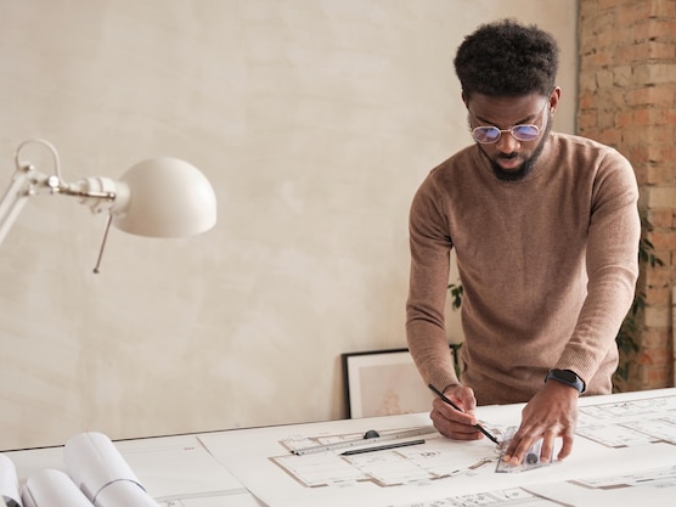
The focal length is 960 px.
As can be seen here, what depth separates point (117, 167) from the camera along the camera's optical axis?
12.7ft

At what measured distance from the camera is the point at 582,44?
15.1 ft

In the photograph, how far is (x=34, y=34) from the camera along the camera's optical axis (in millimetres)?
3737

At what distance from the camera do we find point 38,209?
3.81 meters

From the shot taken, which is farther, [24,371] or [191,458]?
[24,371]

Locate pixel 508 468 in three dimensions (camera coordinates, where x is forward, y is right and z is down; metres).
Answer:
(1.83, 0.33, 0.41)

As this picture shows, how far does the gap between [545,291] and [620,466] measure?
68 centimetres

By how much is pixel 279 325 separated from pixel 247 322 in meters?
0.15

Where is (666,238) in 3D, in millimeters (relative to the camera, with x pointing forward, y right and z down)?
(4271, 1476, -66)

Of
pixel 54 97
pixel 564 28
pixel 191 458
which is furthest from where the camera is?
pixel 564 28

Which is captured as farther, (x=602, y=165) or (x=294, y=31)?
(x=294, y=31)

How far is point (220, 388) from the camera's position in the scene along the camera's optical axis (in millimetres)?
4137

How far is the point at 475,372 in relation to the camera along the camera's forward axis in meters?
2.58

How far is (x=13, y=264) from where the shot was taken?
12.4 feet

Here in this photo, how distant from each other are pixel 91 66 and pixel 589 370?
2532 millimetres

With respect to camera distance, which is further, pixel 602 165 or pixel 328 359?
pixel 328 359

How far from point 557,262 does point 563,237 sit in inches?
2.5

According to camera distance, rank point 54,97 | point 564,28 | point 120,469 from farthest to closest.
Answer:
point 564,28
point 54,97
point 120,469

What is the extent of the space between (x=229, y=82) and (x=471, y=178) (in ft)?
5.92

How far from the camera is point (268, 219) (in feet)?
13.6

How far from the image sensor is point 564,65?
4.63m

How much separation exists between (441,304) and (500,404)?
1.03 ft

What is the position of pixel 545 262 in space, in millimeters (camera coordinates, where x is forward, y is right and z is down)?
(2439, 530, 22)
